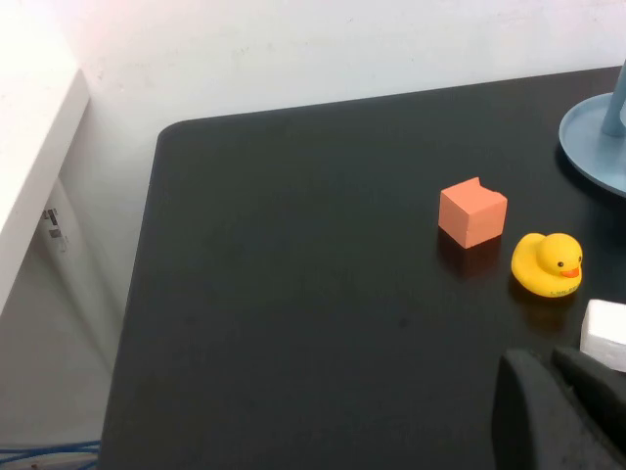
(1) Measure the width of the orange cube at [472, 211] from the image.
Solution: 5.8 cm.
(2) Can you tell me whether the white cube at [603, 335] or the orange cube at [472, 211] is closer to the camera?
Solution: The white cube.
